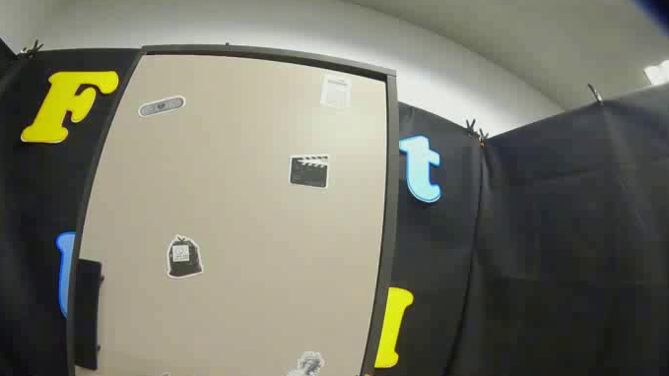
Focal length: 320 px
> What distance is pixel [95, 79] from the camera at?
76.1 centimetres
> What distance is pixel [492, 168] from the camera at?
118.7 centimetres
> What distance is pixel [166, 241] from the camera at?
32.2 centimetres
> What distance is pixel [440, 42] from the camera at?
163.0 centimetres
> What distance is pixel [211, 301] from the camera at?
31.6 centimetres
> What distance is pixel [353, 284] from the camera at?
36.1 centimetres
